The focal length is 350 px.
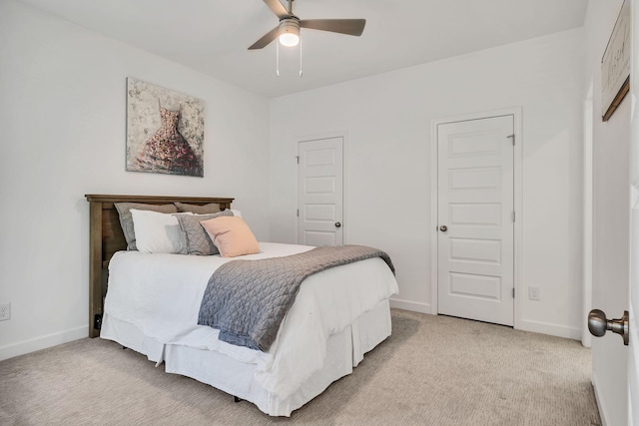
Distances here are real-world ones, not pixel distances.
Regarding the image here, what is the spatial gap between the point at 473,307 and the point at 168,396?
109 inches

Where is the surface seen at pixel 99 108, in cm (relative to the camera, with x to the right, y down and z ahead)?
(-190, -90, 306)

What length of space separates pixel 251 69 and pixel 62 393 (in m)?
3.26

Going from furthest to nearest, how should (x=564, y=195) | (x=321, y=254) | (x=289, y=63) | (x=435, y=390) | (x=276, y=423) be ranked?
1. (x=289, y=63)
2. (x=564, y=195)
3. (x=321, y=254)
4. (x=435, y=390)
5. (x=276, y=423)

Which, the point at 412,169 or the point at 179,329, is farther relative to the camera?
the point at 412,169

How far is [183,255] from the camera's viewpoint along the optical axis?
261 centimetres

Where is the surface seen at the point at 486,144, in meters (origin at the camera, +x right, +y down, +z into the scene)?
(1.59, -0.66, 3.37)

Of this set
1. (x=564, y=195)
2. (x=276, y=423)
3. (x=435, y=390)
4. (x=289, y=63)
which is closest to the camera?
(x=276, y=423)

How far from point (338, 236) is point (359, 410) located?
2.54 m

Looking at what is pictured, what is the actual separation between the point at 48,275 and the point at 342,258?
2.31 meters

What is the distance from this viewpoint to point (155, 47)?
3316 millimetres

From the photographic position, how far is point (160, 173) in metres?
3.53

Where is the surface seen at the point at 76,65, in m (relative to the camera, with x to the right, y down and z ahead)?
(-1.99, -1.21, 2.91)

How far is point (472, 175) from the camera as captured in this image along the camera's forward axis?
344cm

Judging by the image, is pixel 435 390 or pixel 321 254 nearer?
pixel 435 390

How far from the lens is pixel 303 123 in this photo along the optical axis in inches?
181

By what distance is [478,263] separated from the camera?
3.44 meters

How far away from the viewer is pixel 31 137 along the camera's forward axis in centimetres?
264

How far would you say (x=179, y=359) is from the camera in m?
2.24

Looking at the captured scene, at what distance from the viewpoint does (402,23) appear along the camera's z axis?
9.52ft

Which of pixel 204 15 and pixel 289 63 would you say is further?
pixel 289 63

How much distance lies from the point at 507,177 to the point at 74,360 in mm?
3814

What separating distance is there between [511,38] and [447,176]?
1323 mm
